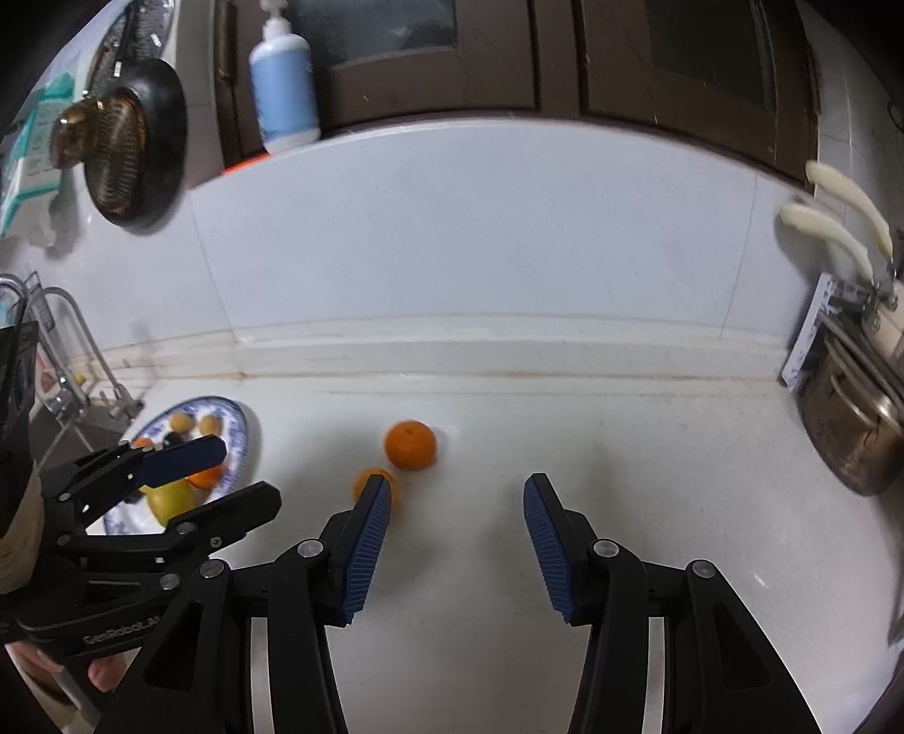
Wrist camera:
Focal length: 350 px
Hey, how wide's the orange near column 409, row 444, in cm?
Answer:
4.1 cm
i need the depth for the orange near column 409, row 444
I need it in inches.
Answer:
10.2 in
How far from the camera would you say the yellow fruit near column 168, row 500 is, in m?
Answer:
0.201 m
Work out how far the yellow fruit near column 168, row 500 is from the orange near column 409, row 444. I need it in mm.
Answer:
216 mm
